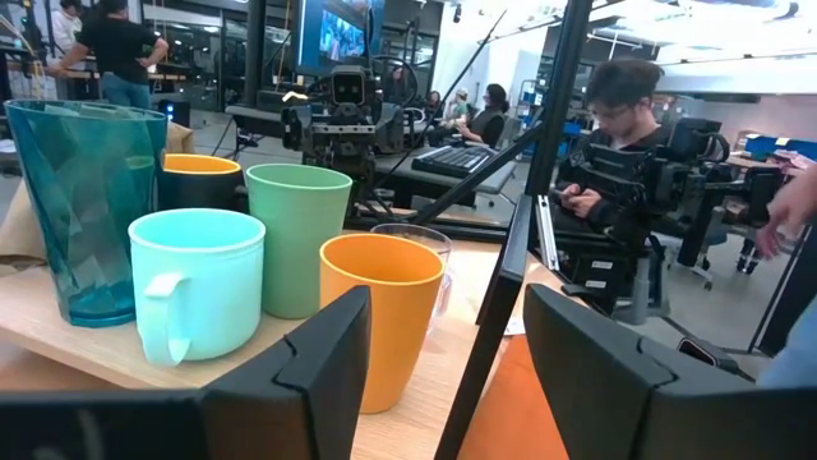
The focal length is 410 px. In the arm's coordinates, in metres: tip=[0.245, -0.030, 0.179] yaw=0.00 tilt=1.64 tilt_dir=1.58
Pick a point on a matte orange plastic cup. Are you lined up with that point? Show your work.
Matte orange plastic cup: pixel (384, 262)
Spot straight below the gripper: below the picture
Gap right in the picture ≈ -0.022 m
Gap up in the picture ≈ 0.181 m
Picture right, in the arm's axes = (cos(yaw), sin(yaw)) = (cos(0.00), sin(0.00)) = (1.000, 0.000)
Picture up, in the arm's axes = (-sin(yaw), cos(yaw)) = (0.000, 1.000)
Move = gap right × picture right + gap up × picture up = -0.022 × (1.000, 0.000) + 0.181 × (0.000, 1.000) = (-0.022, 0.181) m
New position = tip + move = (0.245, -0.030) + (-0.022, 0.181) = (0.223, 0.151) m
Distance to move = √((-0.022)² + 0.181²) = 0.182 m
Lined up (within 0.02 m)? 0.182 ≥ 0.02, so no
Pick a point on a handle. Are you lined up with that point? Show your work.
Handle: pixel (166, 340)
Spot straight below the gripper: below the picture
Gap right in the picture ≈ -0.152 m
Gap up in the picture ≈ 0.132 m
Picture right, in the arm's axes = (cos(yaw), sin(yaw)) = (cos(0.00), sin(0.00)) = (1.000, 0.000)
Picture up, in the arm's axes = (-sin(yaw), cos(yaw)) = (0.000, 1.000)
Move = gap right × picture right + gap up × picture up = -0.152 × (1.000, 0.000) + 0.132 × (0.000, 1.000) = (-0.152, 0.132) m
New position = tip + move = (0.245, -0.030) + (-0.152, 0.132) = (0.093, 0.102) m
Distance to move = √((-0.152)² + 0.132²) = 0.201 m
Lined up (within 0.02 m)? 0.201 ≥ 0.02, so no
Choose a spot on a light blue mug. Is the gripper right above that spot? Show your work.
Light blue mug: pixel (222, 260)
Spot straight below the gripper: below the picture
Gap right in the picture ≈ -0.127 m
Gap up in the picture ≈ 0.154 m
Picture right, in the arm's axes = (cos(yaw), sin(yaw)) = (cos(0.00), sin(0.00)) = (1.000, 0.000)
Picture up, in the arm's axes = (-sin(yaw), cos(yaw)) = (0.000, 1.000)
Move = gap right × picture right + gap up × picture up = -0.127 × (1.000, 0.000) + 0.154 × (0.000, 1.000) = (-0.127, 0.154) m
New position = tip + move = (0.245, -0.030) + (-0.127, 0.154) = (0.118, 0.124) m
Distance to move = √((-0.127)² + 0.154²) = 0.200 m
Lined up (within 0.02 m)? 0.200 ≥ 0.02, so no
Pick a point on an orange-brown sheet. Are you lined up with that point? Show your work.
Orange-brown sheet: pixel (512, 432)
Spot straight below the gripper: below the picture
Gap right in the picture ≈ 0.097 m
Gap up in the picture ≈ 0.171 m
Picture right, in the arm's axes = (cos(yaw), sin(yaw)) = (cos(0.00), sin(0.00)) = (1.000, 0.000)
Picture up, in the arm's axes = (-sin(yaw), cos(yaw)) = (0.000, 1.000)
Move = gap right × picture right + gap up × picture up = 0.097 × (1.000, 0.000) + 0.171 × (0.000, 1.000) = (0.097, 0.171) m
New position = tip + move = (0.245, -0.030) + (0.097, 0.171) = (0.342, 0.141) m
Distance to move = √(0.097² + 0.171²) = 0.197 m
Lined up (within 0.02 m)? 0.197 ≥ 0.02, so no
